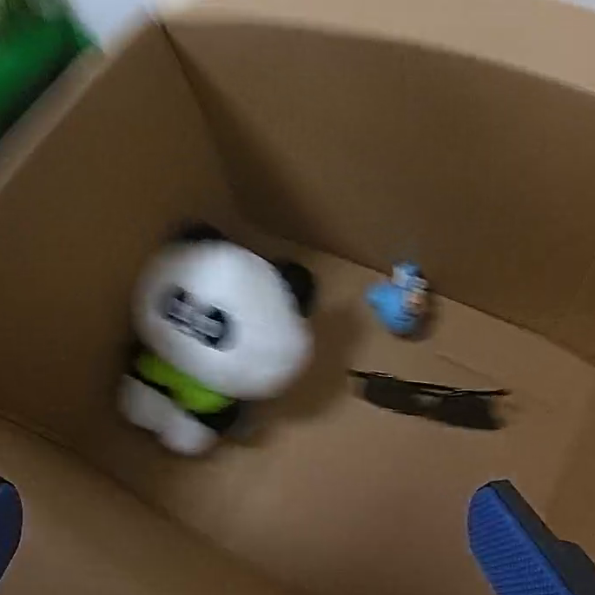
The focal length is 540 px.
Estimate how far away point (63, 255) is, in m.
0.419
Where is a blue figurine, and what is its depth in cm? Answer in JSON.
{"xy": [401, 298], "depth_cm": 48.5}
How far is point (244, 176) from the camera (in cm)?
52.3
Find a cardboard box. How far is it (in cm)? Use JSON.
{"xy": [280, 565], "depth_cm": 44.0}
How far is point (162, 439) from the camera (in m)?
0.514
